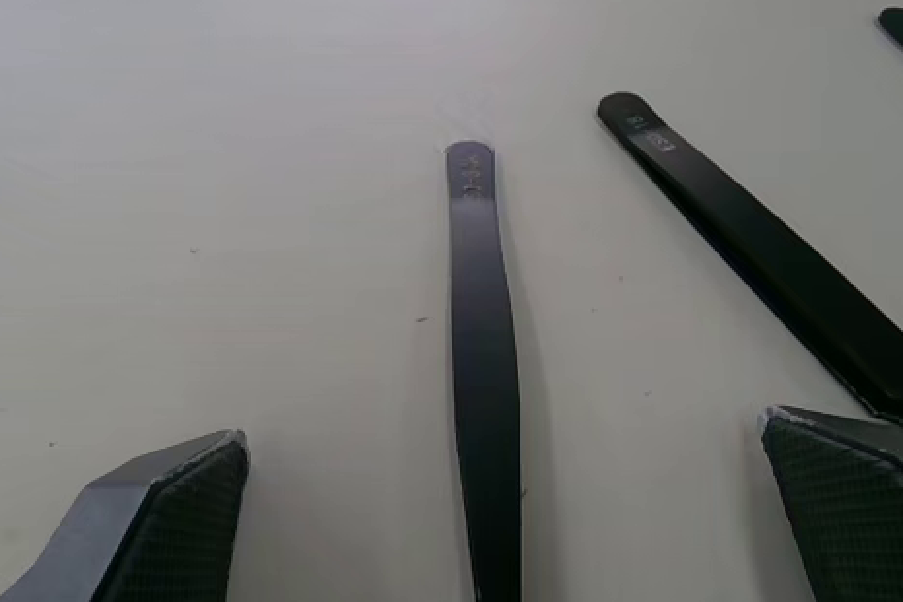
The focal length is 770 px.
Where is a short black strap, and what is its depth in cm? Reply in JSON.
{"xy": [841, 327], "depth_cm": 11.5}
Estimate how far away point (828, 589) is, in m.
0.08
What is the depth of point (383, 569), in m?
0.10
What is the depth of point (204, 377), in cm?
10.8
